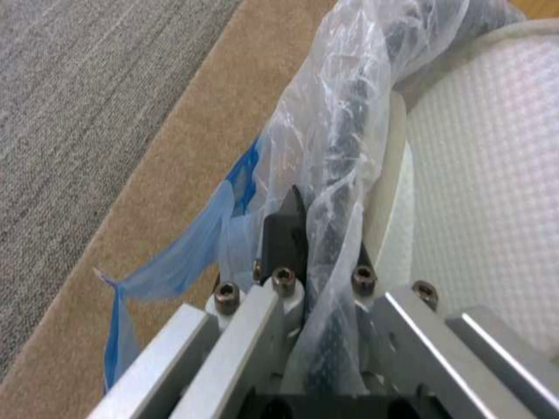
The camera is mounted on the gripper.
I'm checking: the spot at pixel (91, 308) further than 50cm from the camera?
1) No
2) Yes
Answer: 1)
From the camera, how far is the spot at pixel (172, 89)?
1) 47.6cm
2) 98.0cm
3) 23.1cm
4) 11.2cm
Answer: 1)
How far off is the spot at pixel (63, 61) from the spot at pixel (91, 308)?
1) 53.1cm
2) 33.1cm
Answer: 2)
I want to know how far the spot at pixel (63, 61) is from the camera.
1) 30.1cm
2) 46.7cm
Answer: 2)
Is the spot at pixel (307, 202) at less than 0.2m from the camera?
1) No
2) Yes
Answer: 2)
